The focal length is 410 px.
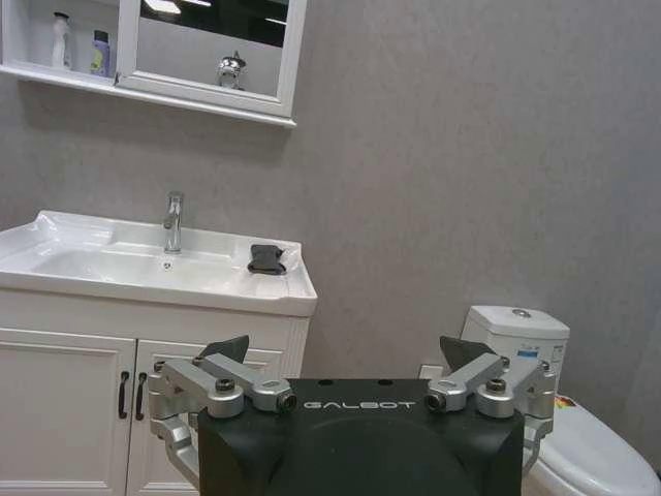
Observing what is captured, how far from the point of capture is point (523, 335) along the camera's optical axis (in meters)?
1.368

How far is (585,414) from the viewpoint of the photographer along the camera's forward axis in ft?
4.165

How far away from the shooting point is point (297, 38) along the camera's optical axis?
1105 mm

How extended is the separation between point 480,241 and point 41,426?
1.393 metres

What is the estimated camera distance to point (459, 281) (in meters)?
1.481

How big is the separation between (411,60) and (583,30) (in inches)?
23.43

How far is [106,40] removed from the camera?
3.571ft

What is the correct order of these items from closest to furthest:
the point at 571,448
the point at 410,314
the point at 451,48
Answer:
the point at 571,448, the point at 451,48, the point at 410,314

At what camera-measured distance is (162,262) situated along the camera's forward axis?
3.872 ft

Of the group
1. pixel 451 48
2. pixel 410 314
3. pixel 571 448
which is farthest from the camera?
pixel 410 314

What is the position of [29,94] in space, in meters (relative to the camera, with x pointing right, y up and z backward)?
(-0.840, 0.442, -1.132)

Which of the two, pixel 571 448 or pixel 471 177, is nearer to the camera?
pixel 571 448

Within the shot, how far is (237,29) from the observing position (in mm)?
1106

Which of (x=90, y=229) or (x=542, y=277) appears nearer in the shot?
(x=90, y=229)

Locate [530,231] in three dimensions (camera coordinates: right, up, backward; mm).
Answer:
(755, 67, -1474)

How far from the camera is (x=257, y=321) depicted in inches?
36.03

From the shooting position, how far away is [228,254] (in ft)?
4.259

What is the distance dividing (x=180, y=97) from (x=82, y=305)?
605mm

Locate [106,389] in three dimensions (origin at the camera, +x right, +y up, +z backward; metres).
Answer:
(-0.495, -0.315, -0.904)

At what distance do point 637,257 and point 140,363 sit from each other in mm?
1791

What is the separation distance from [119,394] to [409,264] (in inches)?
38.26

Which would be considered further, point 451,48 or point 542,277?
point 542,277

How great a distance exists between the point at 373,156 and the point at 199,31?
62.3 centimetres
